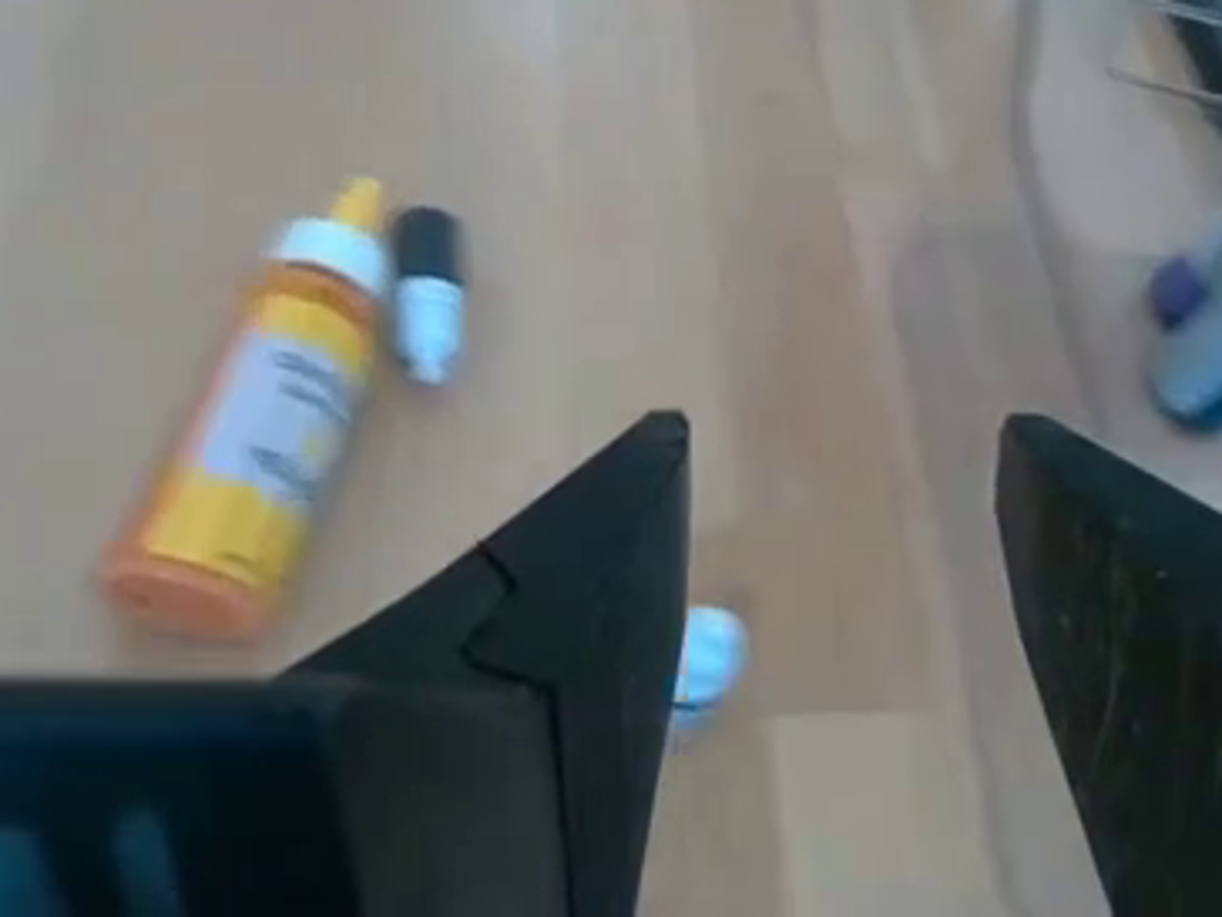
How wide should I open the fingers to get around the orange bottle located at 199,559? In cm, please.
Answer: 3.0 cm
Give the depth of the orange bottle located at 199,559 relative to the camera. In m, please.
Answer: 0.209 m
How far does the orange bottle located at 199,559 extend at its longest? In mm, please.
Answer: 105 mm
